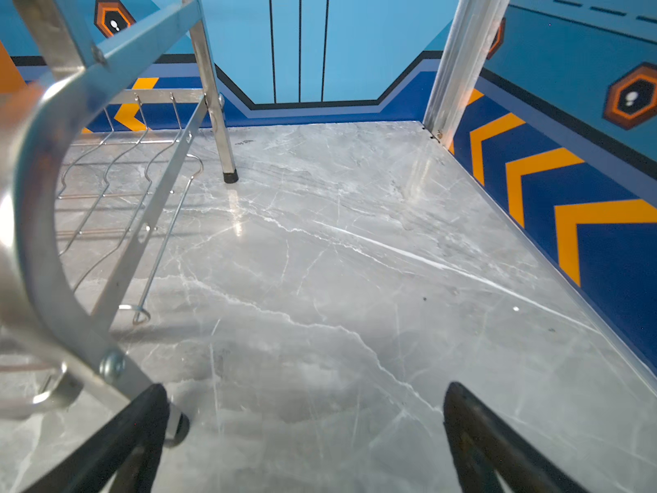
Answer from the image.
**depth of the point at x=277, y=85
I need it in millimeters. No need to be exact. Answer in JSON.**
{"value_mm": 403}

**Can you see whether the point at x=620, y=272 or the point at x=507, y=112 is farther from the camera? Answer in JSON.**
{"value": "point at x=507, y=112"}

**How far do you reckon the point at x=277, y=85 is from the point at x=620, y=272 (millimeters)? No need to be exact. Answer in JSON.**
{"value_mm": 434}

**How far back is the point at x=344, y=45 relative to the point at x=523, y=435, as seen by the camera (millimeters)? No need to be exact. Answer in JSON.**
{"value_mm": 217}

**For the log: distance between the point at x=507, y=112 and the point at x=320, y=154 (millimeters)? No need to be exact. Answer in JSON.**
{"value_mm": 238}

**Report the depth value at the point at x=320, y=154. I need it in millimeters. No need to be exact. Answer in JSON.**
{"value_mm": 356}

